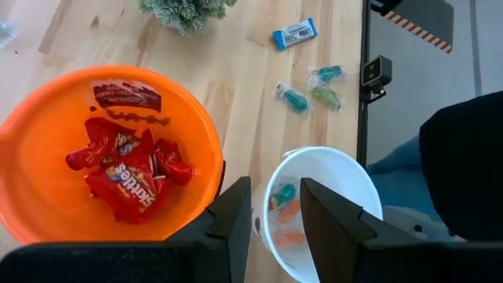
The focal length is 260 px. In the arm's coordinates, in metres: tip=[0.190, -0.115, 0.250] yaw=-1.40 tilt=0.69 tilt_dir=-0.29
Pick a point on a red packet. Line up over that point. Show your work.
Red packet: pixel (130, 185)
Spot straight below the gripper: (196, 204)
Error right in the picture ≈ -0.079 m
Error up in the picture ≈ 0.018 m
Picture right, in the arm's axes = (cos(yaw), sin(yaw)) = (cos(-1.40), sin(-1.40)) = (0.170, -0.985)
Picture up, in the arm's axes = (-sin(yaw), cos(yaw)) = (0.985, 0.170)
Move = error right × picture right + error up × picture up = -0.079 × (0.170, -0.985) + 0.018 × (0.985, 0.170) = (0.004, 0.081) m
Target = tip + move = (0.190, -0.115) + (0.004, 0.081) = (0.194, -0.034) m
Distance to move = √(0.004² + 0.081²) = 0.081 m
Already lined up (within 0.02 m)? 0.081 ≥ 0.02, so no
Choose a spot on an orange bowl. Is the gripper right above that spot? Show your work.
Orange bowl: pixel (47, 111)
Spot straight below the gripper: (196, 204)
Error right in the picture ≈ -0.141 m
Error up in the picture ≈ 0.070 m
Picture right, in the arm's axes = (cos(yaw), sin(yaw)) = (cos(-1.40), sin(-1.40)) = (0.170, -0.985)
Picture up, in the arm's axes = (-sin(yaw), cos(yaw)) = (0.985, 0.170)
Move = error right × picture right + error up × picture up = -0.141 × (0.170, -0.985) + 0.070 × (0.985, 0.170) = (0.045, 0.151) m
Target = tip + move = (0.190, -0.115) + (0.045, 0.151) = (0.235, 0.036) m
Distance to move = √(0.045² + 0.151²) = 0.158 m
Lined up (within 0.02 m)? 0.158 ≥ 0.02, so no
